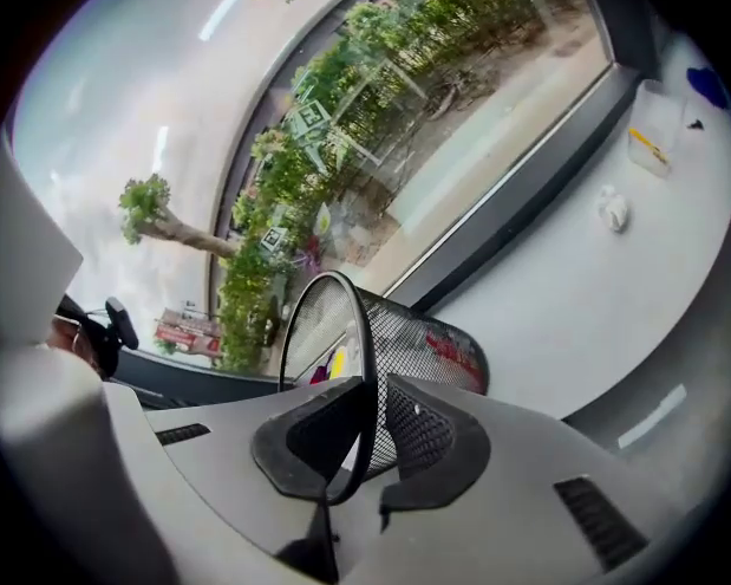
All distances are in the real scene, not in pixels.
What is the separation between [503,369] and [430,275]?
0.216 metres

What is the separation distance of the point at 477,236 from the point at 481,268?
6.4 centimetres

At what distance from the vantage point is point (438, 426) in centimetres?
6.1

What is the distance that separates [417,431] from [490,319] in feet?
0.922

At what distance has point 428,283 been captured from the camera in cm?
34.5

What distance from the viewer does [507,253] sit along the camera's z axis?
0.887 ft

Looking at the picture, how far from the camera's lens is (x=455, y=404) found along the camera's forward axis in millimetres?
65

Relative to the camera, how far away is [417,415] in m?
0.074

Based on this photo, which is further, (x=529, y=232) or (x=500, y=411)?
(x=529, y=232)

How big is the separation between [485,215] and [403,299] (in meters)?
0.237

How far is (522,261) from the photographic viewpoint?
246 millimetres

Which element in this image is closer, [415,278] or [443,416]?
[443,416]

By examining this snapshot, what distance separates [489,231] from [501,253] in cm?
5.3

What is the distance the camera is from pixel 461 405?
0.209ft

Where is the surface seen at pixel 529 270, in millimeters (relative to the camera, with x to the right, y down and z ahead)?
(276, -37, 234)

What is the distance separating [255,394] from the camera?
60.1 centimetres

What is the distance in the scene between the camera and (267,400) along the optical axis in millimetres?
70

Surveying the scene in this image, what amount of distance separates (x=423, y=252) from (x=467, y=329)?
0.602 ft

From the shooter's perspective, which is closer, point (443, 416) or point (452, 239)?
point (443, 416)

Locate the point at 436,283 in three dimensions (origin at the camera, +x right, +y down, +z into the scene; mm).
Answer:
(136, -18, 329)

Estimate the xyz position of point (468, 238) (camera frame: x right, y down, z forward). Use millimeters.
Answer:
(190, -100, 294)
